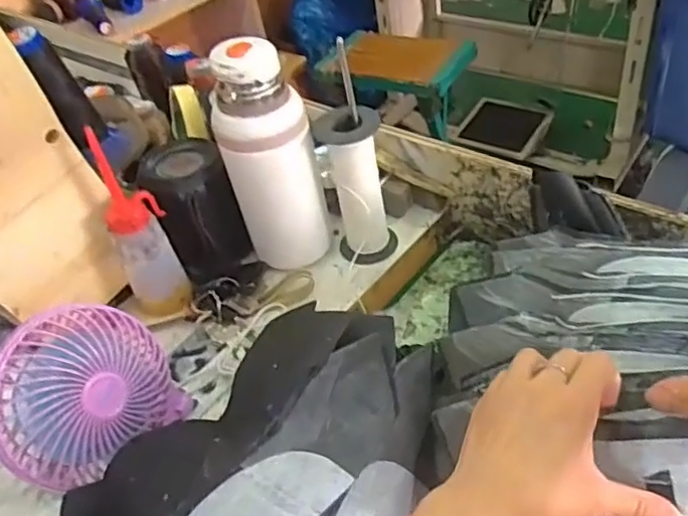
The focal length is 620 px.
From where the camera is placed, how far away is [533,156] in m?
1.942

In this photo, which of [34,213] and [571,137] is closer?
[34,213]

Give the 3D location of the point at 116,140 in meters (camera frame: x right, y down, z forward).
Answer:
(-0.210, -0.108, 0.621)

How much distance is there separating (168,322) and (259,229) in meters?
0.123

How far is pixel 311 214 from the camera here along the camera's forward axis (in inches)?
23.82

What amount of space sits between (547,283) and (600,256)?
0.045 m

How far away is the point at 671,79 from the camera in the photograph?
143.0 centimetres

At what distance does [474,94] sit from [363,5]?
0.527 metres

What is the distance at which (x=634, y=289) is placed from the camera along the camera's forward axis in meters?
0.408

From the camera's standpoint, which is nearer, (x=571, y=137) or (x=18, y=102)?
(x=18, y=102)

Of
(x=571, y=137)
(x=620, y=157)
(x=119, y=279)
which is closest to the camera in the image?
(x=119, y=279)

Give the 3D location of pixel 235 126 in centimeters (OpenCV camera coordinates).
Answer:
(-8.7, -10.8, 54.1)

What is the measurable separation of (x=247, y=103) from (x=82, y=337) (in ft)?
0.748

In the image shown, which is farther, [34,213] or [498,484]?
[34,213]

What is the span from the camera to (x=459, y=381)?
47.2cm

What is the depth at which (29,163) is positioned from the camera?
1.705 feet

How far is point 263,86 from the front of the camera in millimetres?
533

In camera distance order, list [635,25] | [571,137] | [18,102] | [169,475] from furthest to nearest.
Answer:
[571,137] → [635,25] → [18,102] → [169,475]

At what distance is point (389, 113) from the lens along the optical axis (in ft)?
7.290

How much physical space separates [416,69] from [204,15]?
0.630 metres

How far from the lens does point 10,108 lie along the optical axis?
0.488m

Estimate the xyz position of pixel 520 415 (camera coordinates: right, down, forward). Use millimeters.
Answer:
(98, 88, 329)

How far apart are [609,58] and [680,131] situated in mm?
483
